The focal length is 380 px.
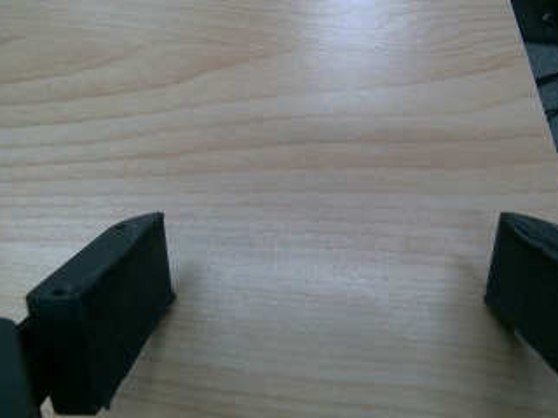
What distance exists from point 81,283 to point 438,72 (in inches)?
5.53

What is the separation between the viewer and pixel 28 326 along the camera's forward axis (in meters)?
0.07

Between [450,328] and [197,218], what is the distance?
0.08 meters

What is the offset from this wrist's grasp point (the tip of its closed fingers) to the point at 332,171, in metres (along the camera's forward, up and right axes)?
(0.013, 0.021, 0.003)

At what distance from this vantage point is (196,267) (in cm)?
11.1

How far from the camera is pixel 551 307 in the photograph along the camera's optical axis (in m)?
0.07

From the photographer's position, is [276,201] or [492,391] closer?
[492,391]

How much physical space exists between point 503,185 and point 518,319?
0.186 feet

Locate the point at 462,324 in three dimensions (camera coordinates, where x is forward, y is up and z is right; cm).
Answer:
(10.1, -3.2, 5.1)

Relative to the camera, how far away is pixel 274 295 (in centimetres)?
10.6

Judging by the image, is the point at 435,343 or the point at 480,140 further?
the point at 480,140

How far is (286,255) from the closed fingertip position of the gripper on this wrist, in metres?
0.01

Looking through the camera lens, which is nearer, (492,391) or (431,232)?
(492,391)

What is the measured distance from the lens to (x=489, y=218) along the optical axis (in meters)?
0.12

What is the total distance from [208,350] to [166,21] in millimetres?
133

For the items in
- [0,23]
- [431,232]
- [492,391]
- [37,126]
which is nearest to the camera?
[492,391]

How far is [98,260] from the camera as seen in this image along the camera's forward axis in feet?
0.24

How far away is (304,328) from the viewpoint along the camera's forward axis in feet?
0.33

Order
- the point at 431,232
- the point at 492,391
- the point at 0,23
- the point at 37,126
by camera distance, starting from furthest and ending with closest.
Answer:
the point at 0,23
the point at 37,126
the point at 431,232
the point at 492,391

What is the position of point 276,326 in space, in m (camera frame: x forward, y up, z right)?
(0.103, -0.032, -0.001)

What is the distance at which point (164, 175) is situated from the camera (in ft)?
0.41

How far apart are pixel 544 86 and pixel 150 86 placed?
1.33 meters

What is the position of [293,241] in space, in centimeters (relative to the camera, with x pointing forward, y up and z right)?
(11.4, -1.0, 0.5)

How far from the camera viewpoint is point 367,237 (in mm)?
114

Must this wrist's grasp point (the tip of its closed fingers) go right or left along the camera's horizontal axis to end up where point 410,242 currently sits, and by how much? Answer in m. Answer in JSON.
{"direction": "right", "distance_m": 0.026}

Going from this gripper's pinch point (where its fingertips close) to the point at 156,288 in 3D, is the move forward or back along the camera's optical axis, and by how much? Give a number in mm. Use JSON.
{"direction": "back", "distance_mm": 25}

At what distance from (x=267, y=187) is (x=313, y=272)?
0.03 meters
